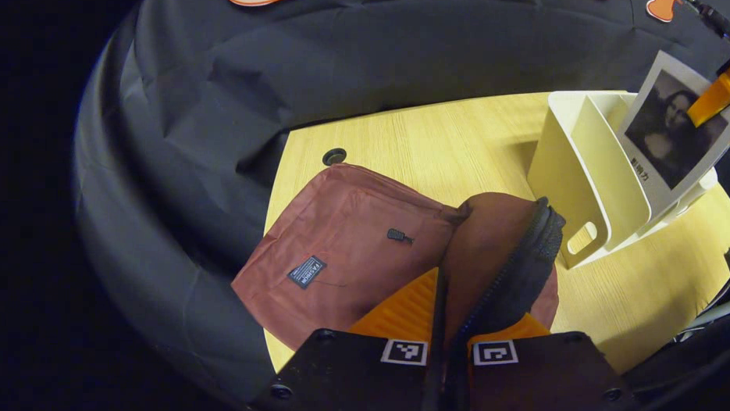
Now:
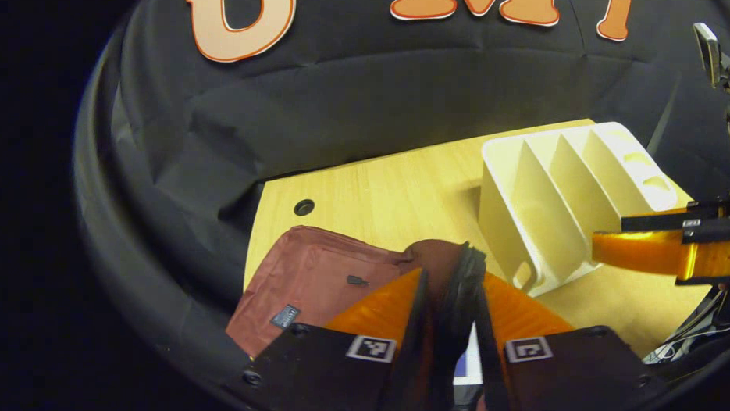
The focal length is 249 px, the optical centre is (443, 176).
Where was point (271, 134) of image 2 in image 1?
[302, 79]
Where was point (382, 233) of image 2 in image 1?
[423, 185]
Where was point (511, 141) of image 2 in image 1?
[575, 95]
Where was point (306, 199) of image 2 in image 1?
[336, 148]
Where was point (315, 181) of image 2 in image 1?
[346, 129]
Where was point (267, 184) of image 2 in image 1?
[292, 133]
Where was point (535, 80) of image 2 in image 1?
[584, 44]
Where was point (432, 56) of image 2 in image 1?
[489, 6]
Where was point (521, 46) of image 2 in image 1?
[577, 10]
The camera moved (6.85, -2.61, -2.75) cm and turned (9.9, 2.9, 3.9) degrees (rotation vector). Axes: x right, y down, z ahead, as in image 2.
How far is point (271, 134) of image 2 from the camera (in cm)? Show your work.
In image 1: (302, 79)
Lens distortion: too large to triangulate
Depth ≈ 49.4 cm
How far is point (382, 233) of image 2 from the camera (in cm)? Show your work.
In image 1: (423, 185)
Lens distortion: too large to triangulate
Depth ≈ 48.9 cm
